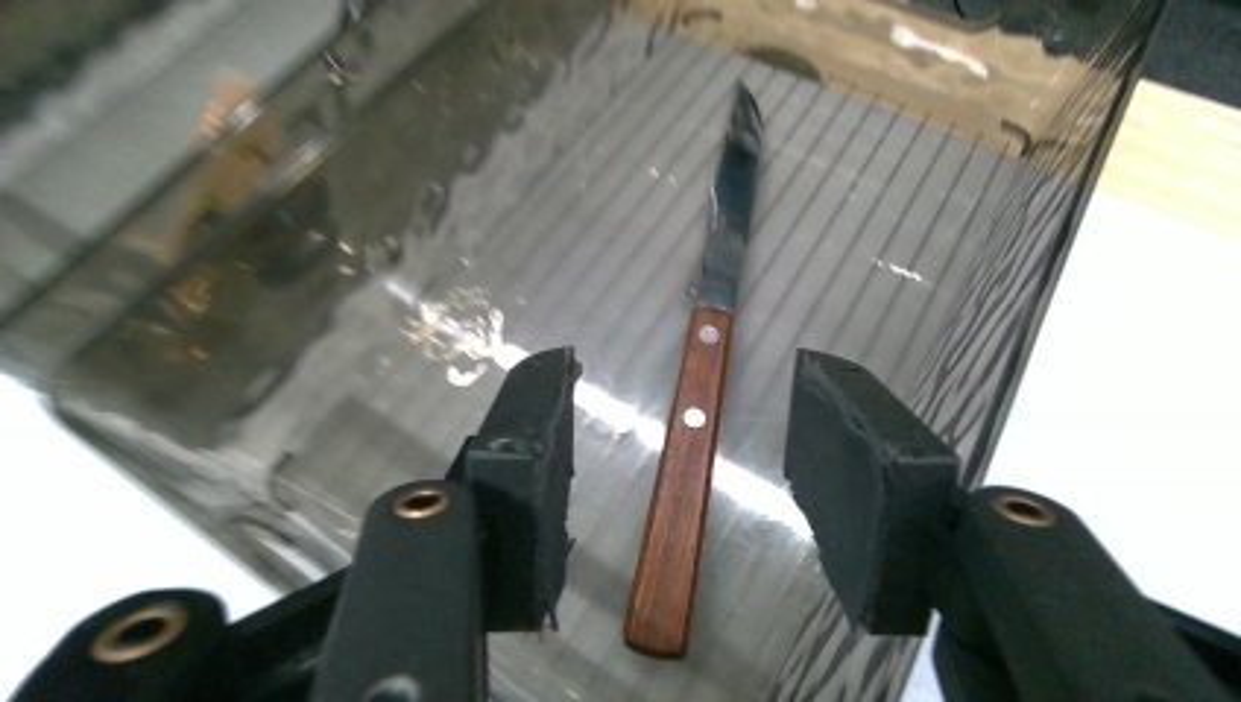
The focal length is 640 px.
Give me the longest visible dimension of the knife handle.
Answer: 99 mm
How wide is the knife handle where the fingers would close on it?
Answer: 14 mm
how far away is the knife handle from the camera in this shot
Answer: 164 mm
